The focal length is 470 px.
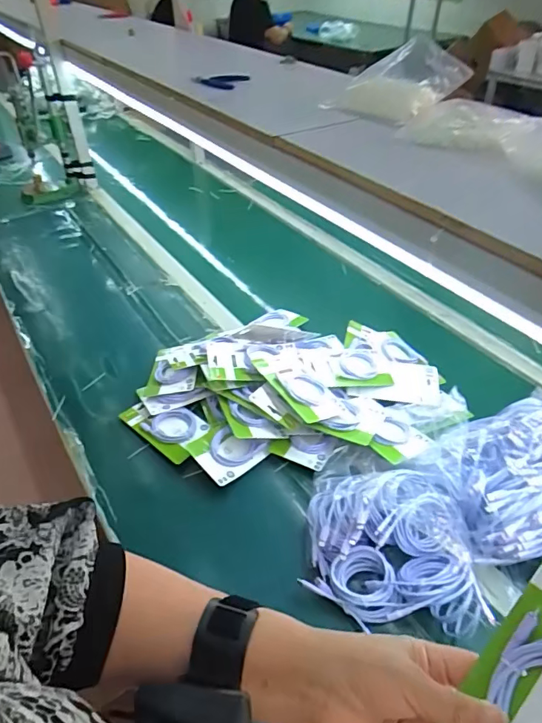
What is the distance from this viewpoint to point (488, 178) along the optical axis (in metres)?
0.709

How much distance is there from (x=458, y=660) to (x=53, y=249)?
157.2cm

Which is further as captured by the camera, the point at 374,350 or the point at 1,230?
the point at 1,230

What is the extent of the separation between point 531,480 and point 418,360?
15.22 inches

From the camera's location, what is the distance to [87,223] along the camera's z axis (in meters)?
1.560

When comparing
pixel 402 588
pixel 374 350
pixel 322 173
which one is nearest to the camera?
pixel 402 588

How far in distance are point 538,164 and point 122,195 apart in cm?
208.1

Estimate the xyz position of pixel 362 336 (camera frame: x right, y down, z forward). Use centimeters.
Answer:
(20.9, -5.7, 108.0)

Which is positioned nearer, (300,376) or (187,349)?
(300,376)

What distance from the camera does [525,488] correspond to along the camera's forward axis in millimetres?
687

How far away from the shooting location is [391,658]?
0.298 m

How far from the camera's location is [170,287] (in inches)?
51.03

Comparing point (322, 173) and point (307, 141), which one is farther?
point (307, 141)

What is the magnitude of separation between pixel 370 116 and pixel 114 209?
1120 millimetres

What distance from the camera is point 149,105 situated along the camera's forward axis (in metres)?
1.119

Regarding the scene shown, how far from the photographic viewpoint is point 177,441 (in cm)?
86.5

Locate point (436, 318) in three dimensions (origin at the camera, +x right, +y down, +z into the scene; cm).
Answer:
(41.6, -10.9, 119.0)

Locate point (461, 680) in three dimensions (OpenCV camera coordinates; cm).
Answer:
(12.4, 20.8, 30.8)

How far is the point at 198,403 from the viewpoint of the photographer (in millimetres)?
947

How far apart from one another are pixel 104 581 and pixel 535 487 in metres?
0.604

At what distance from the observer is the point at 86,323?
1.263 metres

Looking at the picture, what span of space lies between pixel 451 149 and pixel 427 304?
54.1 cm

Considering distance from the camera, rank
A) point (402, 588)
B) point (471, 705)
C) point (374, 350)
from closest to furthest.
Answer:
point (471, 705) < point (402, 588) < point (374, 350)
